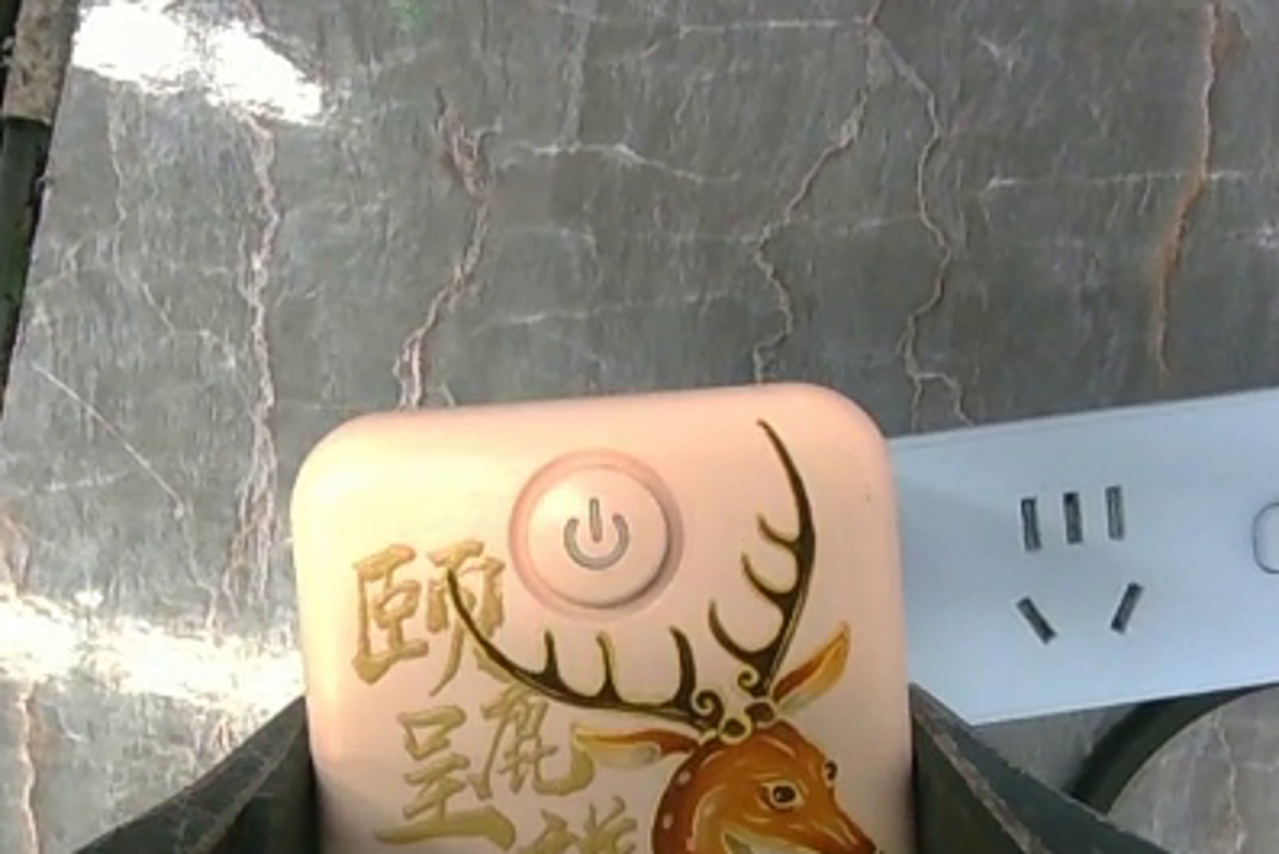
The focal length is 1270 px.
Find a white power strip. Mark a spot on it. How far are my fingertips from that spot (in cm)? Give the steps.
Where the fingertips would meet: at (625, 720), depth ≈ 14.9 cm
White power strip: at (1261, 539), depth ≈ 18.3 cm
Forward = object depth − fingertip depth = 18.3 − 14.9 = 3.4 cm
Right of the fingertips ≈ 9.3 cm
Down from the fingertips ≈ -2.1 cm
Straight-line distance = √(forward² + right² + down²) = √(3.4² + 9.3² + (-2.1)²) = 10.1 cm
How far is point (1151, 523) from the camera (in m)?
0.18
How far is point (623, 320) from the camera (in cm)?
20.5
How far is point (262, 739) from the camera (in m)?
0.13
